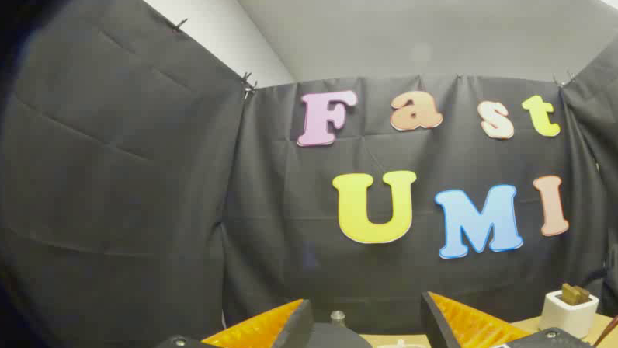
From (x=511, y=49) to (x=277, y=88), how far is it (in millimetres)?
2459

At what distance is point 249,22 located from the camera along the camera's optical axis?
225.3cm

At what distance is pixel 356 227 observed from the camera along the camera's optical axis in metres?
0.961

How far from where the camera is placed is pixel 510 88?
0.950m

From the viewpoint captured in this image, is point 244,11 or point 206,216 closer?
point 206,216

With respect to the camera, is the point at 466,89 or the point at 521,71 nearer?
the point at 466,89

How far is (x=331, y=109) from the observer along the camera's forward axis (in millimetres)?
1256

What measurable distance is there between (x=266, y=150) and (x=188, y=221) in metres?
0.556

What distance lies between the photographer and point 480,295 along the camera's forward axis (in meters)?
0.713

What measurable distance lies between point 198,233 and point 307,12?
8.445ft

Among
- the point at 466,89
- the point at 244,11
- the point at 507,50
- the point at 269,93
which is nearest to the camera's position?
the point at 466,89

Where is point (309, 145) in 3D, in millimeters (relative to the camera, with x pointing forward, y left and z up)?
(1191, 1, 154)

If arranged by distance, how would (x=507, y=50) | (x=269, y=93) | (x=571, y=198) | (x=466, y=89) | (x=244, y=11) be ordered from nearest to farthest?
(x=571, y=198)
(x=466, y=89)
(x=269, y=93)
(x=507, y=50)
(x=244, y=11)

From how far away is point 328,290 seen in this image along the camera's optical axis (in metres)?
0.915

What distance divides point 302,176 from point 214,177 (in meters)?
0.433

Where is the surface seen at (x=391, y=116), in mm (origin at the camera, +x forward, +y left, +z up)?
(1119, -390, 317)

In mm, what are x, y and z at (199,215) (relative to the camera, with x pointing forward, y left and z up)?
(1026, 497, -203)

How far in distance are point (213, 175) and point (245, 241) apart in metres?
0.381

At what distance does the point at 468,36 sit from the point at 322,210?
8.086 feet

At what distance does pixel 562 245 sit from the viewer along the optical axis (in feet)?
2.046

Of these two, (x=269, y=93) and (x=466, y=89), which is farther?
(x=269, y=93)

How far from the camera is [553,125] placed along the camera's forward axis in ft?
2.522

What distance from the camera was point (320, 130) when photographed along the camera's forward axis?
1.207 m
